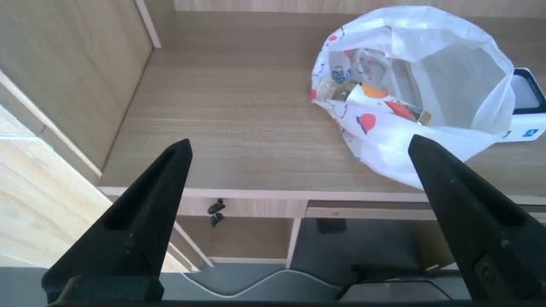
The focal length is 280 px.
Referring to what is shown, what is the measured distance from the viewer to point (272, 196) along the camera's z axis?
0.417 metres

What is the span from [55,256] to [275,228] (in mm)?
655

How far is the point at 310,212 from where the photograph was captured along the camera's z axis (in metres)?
0.526

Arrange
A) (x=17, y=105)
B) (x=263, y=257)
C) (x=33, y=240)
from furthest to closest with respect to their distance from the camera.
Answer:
1. (x=263, y=257)
2. (x=33, y=240)
3. (x=17, y=105)

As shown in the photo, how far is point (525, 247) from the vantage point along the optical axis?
72 mm

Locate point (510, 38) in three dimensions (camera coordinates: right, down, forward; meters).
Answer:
(0.543, -0.281, 0.645)

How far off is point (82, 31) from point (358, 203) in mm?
488

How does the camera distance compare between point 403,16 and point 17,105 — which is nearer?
point 17,105

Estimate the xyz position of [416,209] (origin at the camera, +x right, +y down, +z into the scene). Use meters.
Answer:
(0.249, 0.088, 0.494)

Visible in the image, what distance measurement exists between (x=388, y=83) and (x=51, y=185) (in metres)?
0.588

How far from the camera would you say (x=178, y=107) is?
19.45 inches

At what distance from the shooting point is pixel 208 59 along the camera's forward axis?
0.569 m

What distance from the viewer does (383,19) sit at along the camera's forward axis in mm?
482

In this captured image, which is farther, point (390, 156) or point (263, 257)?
point (263, 257)

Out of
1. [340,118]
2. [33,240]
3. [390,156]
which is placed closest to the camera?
[390,156]

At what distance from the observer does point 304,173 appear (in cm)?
42.6

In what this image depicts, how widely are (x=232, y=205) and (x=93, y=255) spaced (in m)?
0.414

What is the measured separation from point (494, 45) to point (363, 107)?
205 mm

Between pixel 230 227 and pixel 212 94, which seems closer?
pixel 212 94

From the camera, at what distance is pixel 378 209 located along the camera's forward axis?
19.72 inches

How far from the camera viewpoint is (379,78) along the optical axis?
0.530m

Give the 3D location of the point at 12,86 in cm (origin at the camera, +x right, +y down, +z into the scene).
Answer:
(-26.5, -7.4, 27.7)

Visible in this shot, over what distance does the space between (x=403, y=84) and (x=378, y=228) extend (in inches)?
29.24
